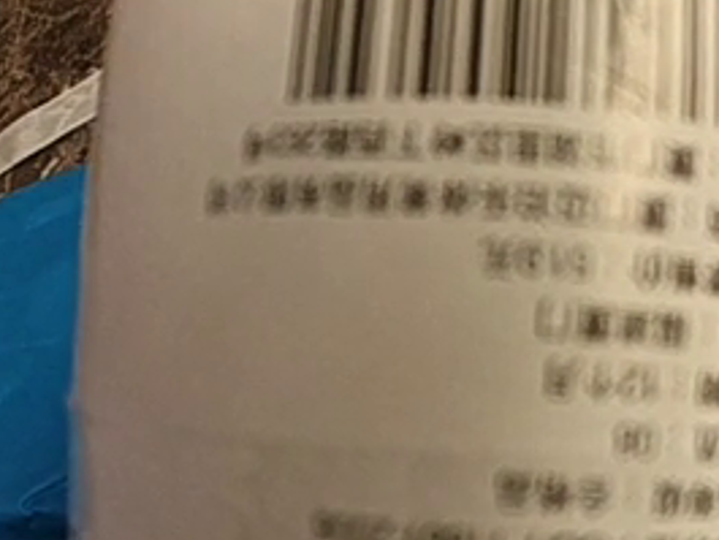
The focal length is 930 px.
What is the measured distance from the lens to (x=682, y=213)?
49 millimetres

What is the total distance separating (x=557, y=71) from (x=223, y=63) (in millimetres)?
20

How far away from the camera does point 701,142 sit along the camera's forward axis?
4.9cm

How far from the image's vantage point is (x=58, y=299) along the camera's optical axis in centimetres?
32.3

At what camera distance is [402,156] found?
0.164 feet

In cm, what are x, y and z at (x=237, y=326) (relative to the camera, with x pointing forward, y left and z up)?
(5.2, 0.7, -0.3)

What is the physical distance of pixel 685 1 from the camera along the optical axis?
49 millimetres

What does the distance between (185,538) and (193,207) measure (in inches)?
0.77

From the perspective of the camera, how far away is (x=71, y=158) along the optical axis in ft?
1.332

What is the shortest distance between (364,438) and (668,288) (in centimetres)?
1.8

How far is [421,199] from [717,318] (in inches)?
0.69

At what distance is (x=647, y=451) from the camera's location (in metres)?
0.047

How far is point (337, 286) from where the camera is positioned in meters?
0.050

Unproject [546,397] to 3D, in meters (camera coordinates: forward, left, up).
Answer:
(0.048, -0.010, -0.007)

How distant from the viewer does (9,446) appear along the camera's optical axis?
286 mm

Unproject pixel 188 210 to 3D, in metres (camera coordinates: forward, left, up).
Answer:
(0.056, 0.010, 0.004)
